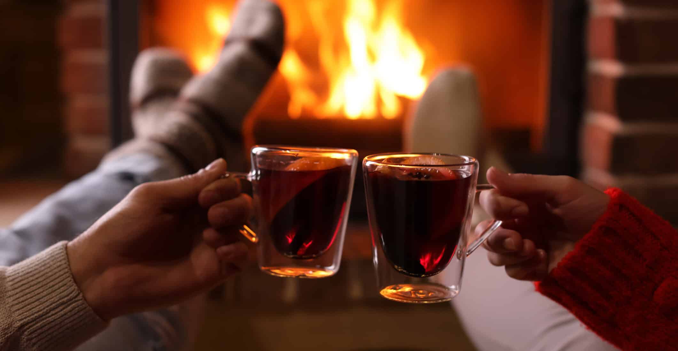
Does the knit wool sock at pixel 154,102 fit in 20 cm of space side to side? yes
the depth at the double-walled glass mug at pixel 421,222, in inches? 24.6 in or so.
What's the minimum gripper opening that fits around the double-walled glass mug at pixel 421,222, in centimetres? About 8.9 cm.
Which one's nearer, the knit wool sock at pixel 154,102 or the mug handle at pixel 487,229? The mug handle is closest.
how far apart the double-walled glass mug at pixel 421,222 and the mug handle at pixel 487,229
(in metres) I'd say 0.052 m.
